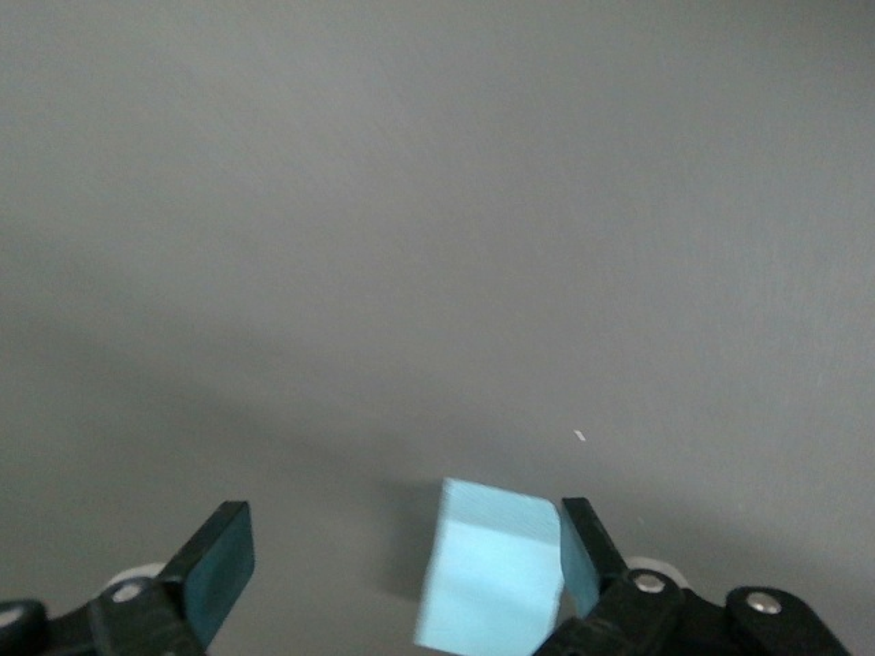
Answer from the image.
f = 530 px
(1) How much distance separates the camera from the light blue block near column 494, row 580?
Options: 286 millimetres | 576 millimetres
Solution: 286 millimetres
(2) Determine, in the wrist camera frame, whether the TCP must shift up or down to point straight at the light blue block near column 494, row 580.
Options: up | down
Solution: down
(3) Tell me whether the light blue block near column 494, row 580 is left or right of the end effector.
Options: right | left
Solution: right
